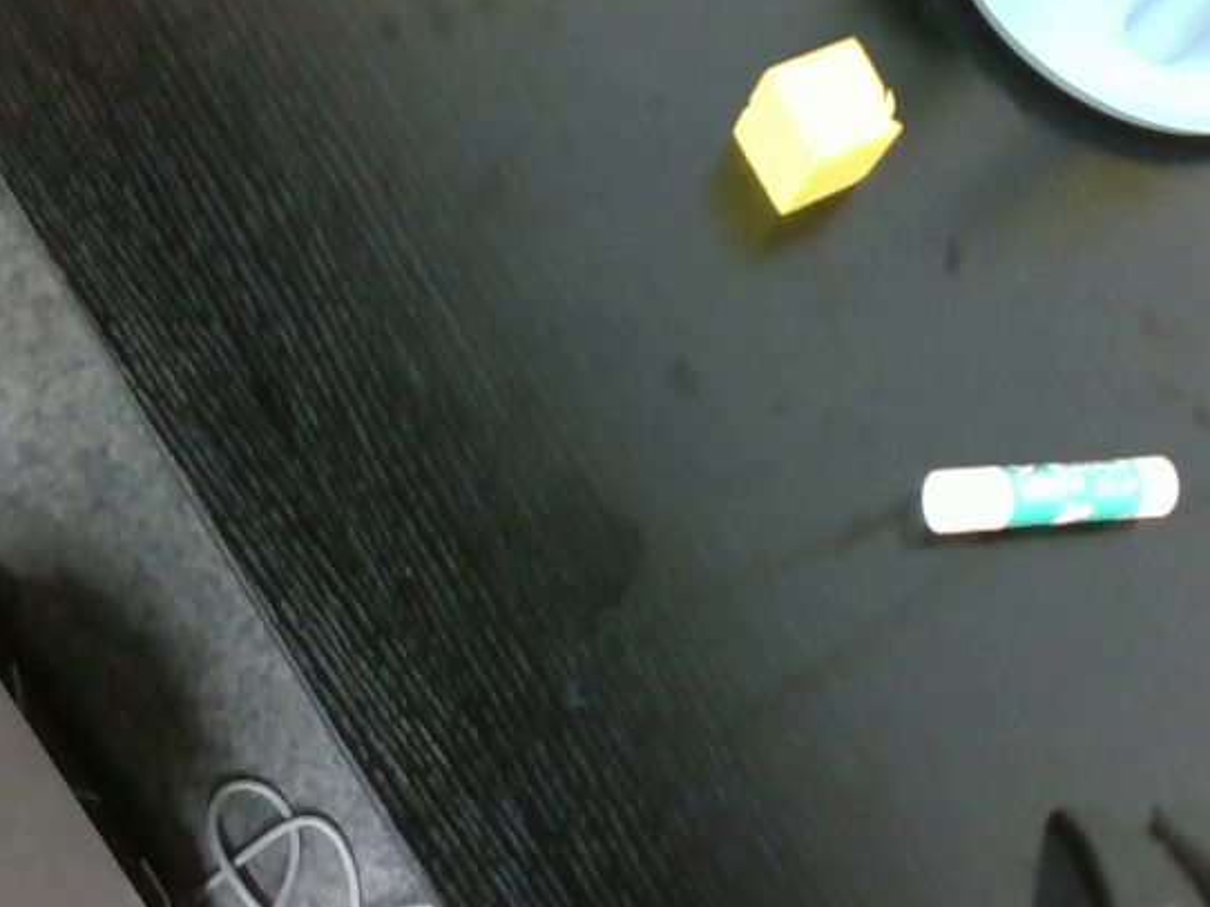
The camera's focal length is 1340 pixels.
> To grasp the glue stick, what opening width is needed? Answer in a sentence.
To fit around the glue stick, the fingers should spread 0.02 m.
